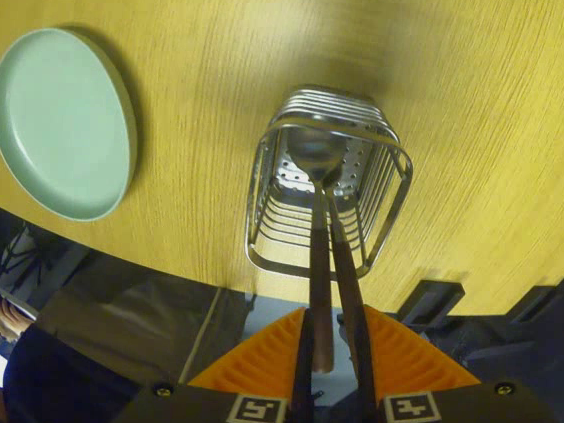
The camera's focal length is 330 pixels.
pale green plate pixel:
(x=63, y=123)
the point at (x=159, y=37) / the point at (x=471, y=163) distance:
280 millimetres
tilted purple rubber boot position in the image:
Tilted purple rubber boot not found
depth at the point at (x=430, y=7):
165 millimetres
